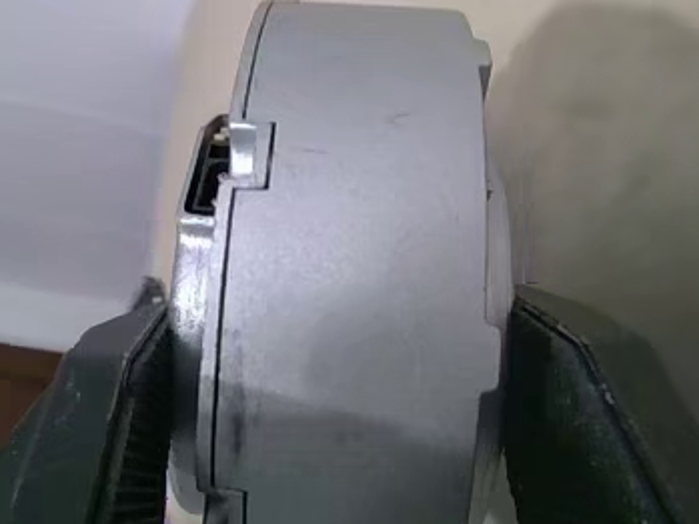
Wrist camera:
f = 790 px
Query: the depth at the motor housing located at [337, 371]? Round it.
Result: Its depth is about 0.08 m.
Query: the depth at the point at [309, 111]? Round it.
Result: Its depth is about 0.09 m.
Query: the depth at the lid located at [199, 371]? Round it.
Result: Its depth is about 0.09 m.
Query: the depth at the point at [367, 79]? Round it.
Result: Its depth is about 0.10 m.
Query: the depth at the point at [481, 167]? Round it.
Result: Its depth is about 0.09 m.
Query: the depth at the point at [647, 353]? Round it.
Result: Its depth is about 0.08 m.
